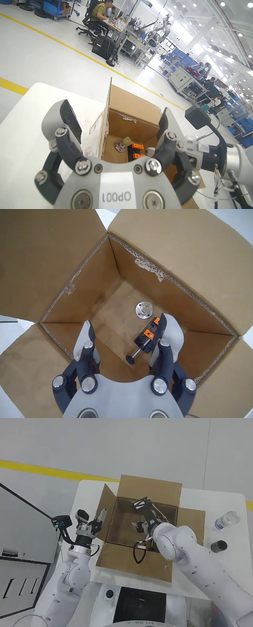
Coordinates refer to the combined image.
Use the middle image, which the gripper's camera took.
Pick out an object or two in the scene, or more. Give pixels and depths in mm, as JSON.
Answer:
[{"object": "round metal disc", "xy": [144, 310], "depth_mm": 314}, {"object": "black clamp", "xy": [145, 337], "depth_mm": 292}]

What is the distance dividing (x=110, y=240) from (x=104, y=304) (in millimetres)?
189

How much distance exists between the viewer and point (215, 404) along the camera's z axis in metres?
0.147

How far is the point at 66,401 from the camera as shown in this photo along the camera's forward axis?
0.063 m

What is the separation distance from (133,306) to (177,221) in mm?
230

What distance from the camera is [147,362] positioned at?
304mm

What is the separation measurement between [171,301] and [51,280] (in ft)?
0.836

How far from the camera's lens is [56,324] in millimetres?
228

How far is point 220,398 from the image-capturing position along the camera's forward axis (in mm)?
145

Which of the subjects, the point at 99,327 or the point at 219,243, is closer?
the point at 219,243

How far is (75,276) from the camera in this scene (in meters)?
0.190

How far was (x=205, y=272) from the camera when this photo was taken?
0.491 feet

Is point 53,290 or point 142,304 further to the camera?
point 142,304

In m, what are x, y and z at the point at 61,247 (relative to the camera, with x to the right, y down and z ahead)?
(-0.099, -0.103, 0.143)

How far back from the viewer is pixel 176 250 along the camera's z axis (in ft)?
0.514

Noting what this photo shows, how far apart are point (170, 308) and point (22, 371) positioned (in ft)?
1.139

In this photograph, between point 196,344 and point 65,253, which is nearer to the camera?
point 65,253

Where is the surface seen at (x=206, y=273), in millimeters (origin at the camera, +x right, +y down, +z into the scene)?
(134, -66, 149)
